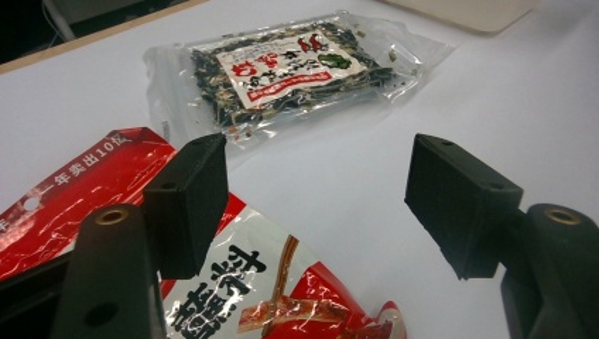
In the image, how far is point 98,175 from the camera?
7.37 inches

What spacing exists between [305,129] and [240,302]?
147 mm

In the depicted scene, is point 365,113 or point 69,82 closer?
point 365,113

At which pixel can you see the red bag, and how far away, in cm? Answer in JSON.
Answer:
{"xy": [212, 281], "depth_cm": 16.3}

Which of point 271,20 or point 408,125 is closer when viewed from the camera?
point 408,125

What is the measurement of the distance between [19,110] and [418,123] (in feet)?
1.19

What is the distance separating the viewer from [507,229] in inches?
2.94

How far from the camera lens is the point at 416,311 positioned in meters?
0.16

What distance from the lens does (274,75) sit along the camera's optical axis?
0.28 meters

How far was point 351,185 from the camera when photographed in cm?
21.6

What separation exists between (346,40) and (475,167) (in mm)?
279

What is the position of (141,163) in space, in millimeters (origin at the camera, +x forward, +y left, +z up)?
(198, 102, 4)

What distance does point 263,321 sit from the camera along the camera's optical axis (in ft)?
0.48

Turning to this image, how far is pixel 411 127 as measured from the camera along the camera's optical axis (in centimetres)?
25.5

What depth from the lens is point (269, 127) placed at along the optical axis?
24.4cm

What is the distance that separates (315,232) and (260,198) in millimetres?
45

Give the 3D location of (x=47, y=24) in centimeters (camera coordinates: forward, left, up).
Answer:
(150.3, 124.5, 71.7)
